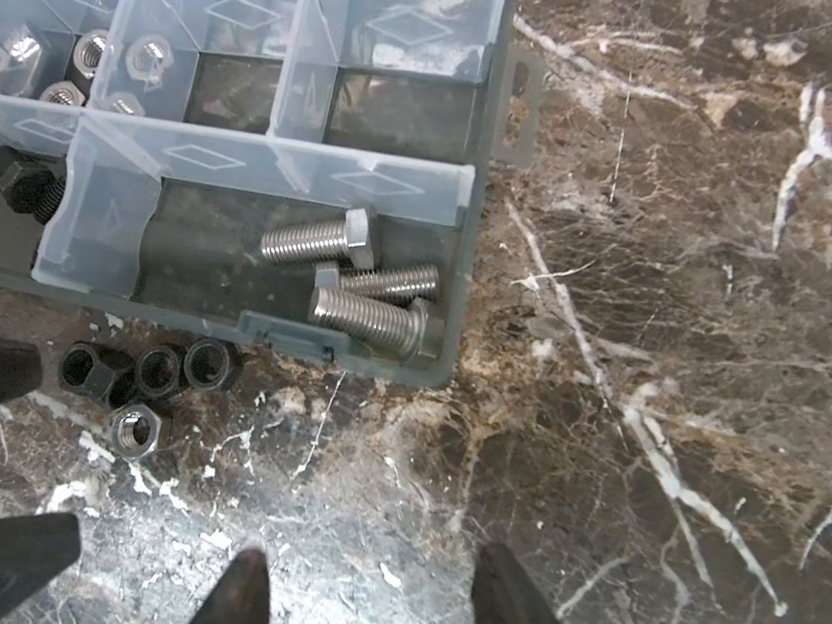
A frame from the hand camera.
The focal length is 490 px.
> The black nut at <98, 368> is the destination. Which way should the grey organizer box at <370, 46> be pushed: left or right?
Left.
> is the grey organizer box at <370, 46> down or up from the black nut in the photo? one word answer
Up.
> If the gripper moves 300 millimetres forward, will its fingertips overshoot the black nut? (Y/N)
Y.
